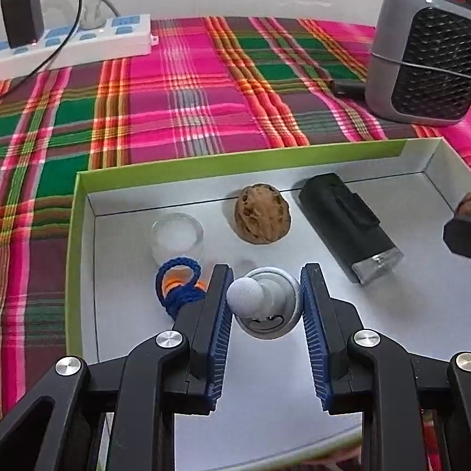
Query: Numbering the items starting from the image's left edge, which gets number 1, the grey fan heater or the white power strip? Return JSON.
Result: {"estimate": "the white power strip"}
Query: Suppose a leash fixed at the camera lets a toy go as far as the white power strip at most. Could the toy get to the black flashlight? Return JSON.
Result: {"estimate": "yes"}
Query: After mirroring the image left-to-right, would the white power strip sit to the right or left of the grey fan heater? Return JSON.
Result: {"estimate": "right"}
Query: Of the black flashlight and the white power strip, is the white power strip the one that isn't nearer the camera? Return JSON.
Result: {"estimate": "yes"}
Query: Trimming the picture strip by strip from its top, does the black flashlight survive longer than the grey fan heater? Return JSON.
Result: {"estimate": "yes"}
